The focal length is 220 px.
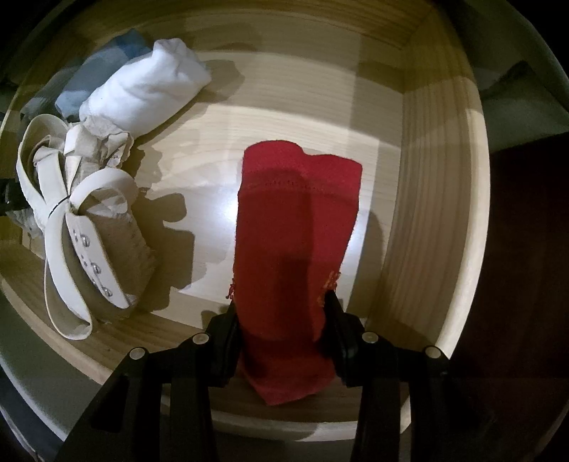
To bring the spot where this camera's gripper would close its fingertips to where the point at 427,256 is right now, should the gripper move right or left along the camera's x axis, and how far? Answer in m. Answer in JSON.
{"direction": "right", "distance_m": 0.073}

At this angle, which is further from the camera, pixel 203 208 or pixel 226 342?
pixel 203 208

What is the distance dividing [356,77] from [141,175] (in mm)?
169

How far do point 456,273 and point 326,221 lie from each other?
0.213 feet

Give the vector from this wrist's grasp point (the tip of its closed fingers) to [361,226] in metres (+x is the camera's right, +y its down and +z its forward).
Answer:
(0.047, -0.045, 0.002)

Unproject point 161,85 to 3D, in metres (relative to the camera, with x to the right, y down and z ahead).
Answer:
(-0.071, -0.090, 0.089)

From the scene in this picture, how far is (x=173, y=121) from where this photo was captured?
121mm

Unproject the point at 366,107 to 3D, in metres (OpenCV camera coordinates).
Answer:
(0.057, -0.092, 0.124)

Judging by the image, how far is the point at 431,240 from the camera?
94 mm

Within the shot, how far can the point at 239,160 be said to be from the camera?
0.125 meters

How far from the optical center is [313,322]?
0.295 ft

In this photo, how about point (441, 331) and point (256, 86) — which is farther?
point (256, 86)

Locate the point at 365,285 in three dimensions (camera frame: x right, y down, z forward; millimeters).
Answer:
(54, 30, 136)

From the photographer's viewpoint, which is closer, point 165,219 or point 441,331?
point 441,331

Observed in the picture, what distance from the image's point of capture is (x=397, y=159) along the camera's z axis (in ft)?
0.419

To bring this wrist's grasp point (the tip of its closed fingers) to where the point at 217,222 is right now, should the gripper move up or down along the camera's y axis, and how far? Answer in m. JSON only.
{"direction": "up", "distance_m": 0.047}

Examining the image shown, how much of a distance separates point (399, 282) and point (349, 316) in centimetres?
4.9

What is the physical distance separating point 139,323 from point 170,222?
0.080 m

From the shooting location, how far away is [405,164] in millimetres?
123

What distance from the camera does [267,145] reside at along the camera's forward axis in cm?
9.3

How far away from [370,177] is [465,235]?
73 millimetres

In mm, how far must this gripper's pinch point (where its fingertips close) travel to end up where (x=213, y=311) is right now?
50

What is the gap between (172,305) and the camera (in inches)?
5.27

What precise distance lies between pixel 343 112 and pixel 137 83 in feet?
0.423

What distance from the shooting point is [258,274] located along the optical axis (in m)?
0.090
